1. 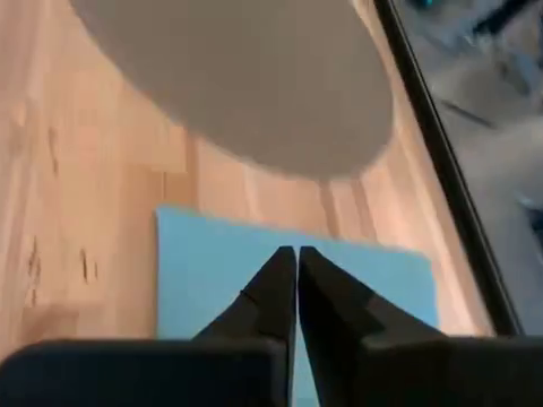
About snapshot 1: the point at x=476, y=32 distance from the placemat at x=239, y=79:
388 centimeters
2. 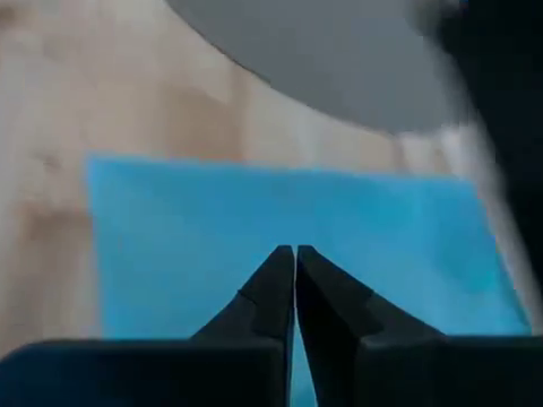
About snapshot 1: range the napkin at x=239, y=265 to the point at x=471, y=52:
403 centimeters
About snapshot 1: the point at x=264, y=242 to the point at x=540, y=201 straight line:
332 centimeters
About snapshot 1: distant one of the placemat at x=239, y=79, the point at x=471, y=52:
The point at x=471, y=52
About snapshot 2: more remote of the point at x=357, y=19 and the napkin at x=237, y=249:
The point at x=357, y=19
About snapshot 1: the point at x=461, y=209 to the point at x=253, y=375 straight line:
44 centimeters
